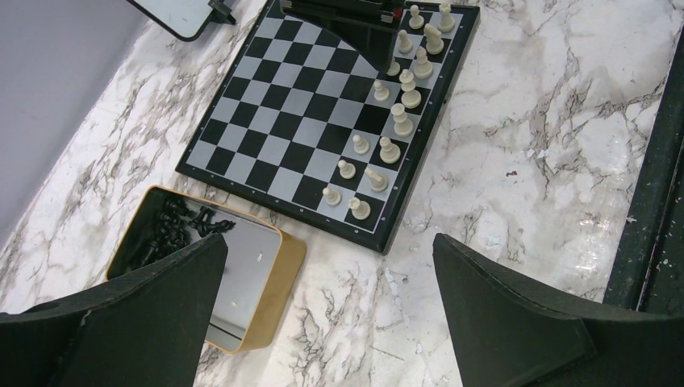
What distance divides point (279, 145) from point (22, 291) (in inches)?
16.47

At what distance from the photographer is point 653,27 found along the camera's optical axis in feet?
1.056

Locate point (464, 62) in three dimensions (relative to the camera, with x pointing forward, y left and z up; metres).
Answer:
(0.371, -0.127, 0.144)

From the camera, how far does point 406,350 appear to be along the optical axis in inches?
11.83

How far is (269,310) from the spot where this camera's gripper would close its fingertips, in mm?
203

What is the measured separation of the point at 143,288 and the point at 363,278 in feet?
0.851

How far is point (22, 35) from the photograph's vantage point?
0.476 meters

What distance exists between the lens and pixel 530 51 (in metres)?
0.352

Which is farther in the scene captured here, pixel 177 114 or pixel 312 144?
pixel 177 114

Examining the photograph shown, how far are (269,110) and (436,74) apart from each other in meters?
0.193

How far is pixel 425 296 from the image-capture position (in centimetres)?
30.9

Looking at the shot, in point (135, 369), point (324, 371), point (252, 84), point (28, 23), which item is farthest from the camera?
point (28, 23)

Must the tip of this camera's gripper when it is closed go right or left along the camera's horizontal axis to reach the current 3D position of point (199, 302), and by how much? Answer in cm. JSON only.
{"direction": "left", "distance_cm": 4.3}

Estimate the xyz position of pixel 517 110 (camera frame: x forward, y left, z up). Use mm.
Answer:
(337, -167, 84)

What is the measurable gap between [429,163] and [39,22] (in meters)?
0.571

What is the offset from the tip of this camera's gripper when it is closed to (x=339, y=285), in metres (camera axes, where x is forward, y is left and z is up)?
(0.188, -0.002, -0.066)

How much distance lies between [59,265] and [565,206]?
60.4 centimetres

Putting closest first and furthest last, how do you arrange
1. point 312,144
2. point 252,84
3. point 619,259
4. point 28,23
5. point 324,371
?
1. point 619,259
2. point 324,371
3. point 312,144
4. point 252,84
5. point 28,23

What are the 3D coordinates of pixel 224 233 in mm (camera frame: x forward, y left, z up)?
(395, 136, -41)

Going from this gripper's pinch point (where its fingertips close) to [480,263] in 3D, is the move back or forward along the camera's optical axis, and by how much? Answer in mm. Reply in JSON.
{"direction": "back", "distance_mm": 42}

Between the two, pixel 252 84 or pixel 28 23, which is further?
pixel 28 23

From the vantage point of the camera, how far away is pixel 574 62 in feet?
1.097

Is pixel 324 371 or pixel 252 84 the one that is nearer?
pixel 324 371

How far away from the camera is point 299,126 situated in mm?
391

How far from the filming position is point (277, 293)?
32.8 centimetres

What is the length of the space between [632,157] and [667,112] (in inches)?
1.99

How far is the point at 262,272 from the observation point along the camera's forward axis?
36.3 cm
